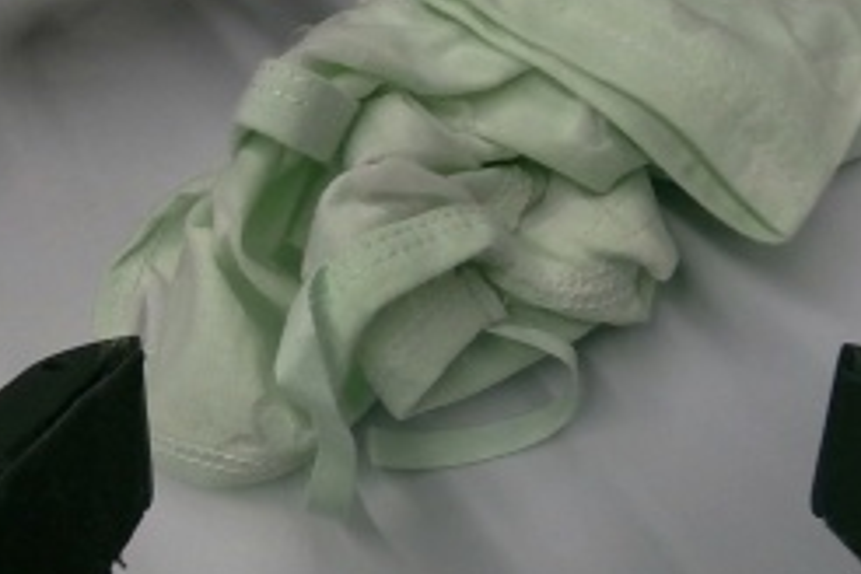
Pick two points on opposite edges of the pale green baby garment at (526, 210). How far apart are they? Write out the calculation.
Real size ~ 7.9 cm
Edge pixels: (358, 9), (620, 323)
Size in the image = sqrt((620 - 358)**2 + (323 - 9)**2) = 409 px
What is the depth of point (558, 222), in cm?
14.5
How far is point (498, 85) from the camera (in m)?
0.14
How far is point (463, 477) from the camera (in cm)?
14.8
